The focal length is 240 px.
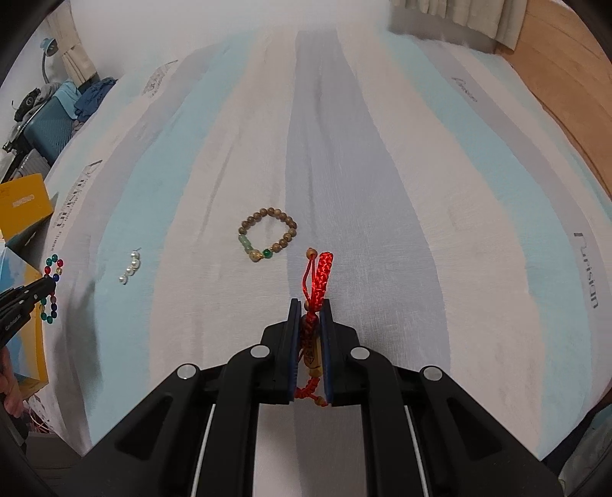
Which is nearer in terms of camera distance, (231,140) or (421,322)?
(421,322)

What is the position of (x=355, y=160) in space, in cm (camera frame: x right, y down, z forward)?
(5.8, -11.8, 29.4)

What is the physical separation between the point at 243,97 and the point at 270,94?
0.059 m

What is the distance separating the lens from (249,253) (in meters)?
0.225

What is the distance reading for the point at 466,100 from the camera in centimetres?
41.8

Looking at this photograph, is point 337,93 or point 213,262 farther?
point 337,93

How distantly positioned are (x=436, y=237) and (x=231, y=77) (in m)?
0.613

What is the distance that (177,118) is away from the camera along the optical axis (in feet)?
1.310

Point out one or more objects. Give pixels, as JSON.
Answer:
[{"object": "brown wooden bead bracelet", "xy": [267, 238]}, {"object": "red braided cord bracelet", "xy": [319, 273]}]

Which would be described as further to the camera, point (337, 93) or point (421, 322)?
point (337, 93)

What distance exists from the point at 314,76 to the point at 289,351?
57.5 cm

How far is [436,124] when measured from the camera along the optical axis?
345mm

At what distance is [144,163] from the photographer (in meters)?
0.330

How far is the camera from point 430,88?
42.7cm

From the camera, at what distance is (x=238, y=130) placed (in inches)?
13.73

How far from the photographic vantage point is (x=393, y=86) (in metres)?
0.418

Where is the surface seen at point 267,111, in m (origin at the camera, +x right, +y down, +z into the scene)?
(-0.082, -0.255, 0.375)

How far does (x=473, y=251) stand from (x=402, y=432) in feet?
0.817
